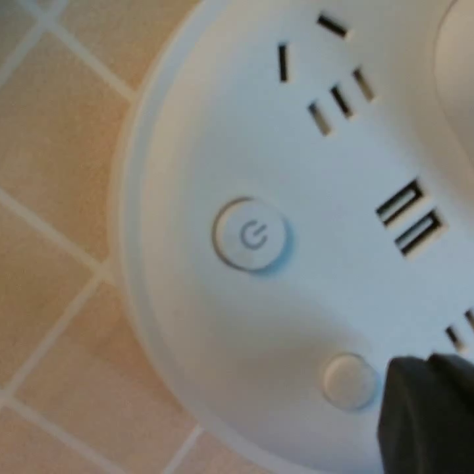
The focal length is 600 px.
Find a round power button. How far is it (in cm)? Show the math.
Pixel: (249, 232)
Edges: (217, 219), (282, 252)
Span in the image = √((282 - 217)² + (252 - 219)²) = 73 px
Physical span ≈ 1.6 cm
Distance from the camera = focal length · physical span / span in the image = 600 · 1.6 / 73 = 13.2 cm
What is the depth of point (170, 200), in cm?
12.3
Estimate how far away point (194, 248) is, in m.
0.125
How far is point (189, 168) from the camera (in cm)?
12.3
